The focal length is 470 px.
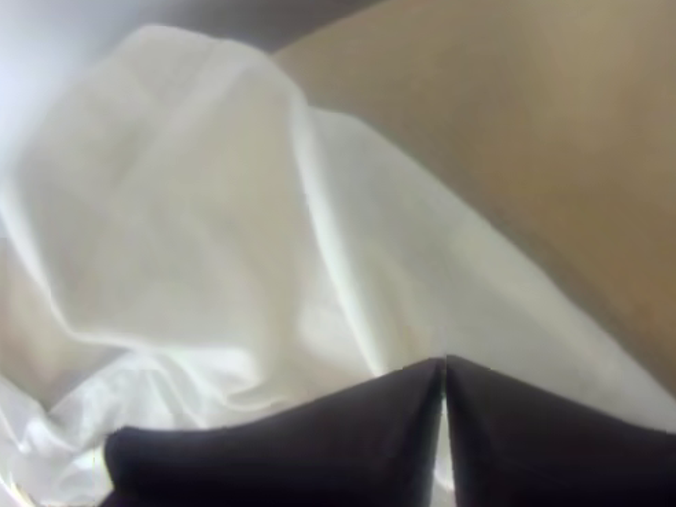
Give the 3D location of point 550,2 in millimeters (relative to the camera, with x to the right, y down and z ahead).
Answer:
(74, -94, 143)

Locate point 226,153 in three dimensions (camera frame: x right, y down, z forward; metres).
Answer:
(-0.049, -0.042, 0.196)

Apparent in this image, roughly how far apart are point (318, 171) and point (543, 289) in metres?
0.090

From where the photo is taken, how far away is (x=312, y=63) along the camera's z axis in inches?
7.40

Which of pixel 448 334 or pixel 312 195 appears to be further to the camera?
pixel 312 195

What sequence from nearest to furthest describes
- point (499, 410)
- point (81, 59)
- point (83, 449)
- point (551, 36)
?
point (499, 410), point (551, 36), point (83, 449), point (81, 59)

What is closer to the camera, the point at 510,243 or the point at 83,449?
the point at 510,243

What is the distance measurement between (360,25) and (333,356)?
0.435 feet

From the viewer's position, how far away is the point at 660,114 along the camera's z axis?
0.401 ft

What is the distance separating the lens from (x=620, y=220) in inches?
5.02

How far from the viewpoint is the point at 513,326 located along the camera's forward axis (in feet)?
0.443

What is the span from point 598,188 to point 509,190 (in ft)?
0.097

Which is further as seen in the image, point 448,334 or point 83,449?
point 83,449

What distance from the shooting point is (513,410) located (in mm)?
60

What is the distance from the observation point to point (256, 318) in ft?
0.594

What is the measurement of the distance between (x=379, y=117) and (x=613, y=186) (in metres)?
0.087

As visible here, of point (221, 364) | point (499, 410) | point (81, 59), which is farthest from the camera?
point (81, 59)

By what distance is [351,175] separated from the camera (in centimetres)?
16.6

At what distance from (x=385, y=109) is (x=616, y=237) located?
9.4 centimetres

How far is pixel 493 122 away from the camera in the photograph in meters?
0.150

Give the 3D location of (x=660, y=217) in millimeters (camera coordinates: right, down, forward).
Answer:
(98, -11, 121)

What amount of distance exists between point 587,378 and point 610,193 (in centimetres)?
5.9

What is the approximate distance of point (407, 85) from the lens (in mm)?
168
